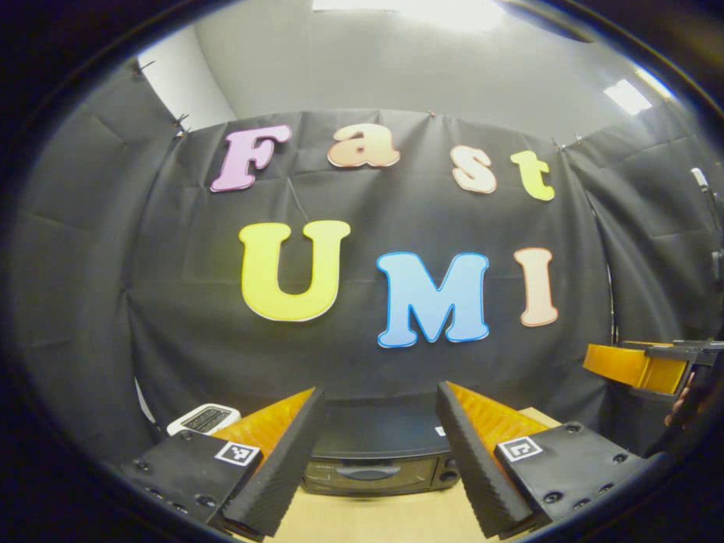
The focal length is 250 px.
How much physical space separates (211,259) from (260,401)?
0.59m

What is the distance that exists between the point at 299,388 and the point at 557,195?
1461mm

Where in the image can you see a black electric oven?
(374,453)

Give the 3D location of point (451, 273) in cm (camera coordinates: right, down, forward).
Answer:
(29.7, 0.5, 78.6)

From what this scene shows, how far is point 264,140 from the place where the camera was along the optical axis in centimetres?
88.8

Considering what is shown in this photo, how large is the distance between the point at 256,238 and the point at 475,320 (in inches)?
31.56

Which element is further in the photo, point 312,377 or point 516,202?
point 516,202

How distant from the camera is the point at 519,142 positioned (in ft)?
3.01

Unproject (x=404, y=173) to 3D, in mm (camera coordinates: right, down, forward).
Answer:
(152, -411, 844)

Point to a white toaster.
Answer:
(203, 419)

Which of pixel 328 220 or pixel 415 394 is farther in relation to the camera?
pixel 328 220

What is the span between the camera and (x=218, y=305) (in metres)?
0.74

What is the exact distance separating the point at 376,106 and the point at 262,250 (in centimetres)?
203.5

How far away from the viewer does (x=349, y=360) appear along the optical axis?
0.74 meters

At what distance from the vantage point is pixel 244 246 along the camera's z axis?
0.78 meters

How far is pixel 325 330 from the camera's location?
0.75 meters

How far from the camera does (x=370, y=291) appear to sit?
777 millimetres

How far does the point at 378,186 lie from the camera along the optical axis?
83.2 centimetres

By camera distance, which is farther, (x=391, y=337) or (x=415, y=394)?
(x=391, y=337)
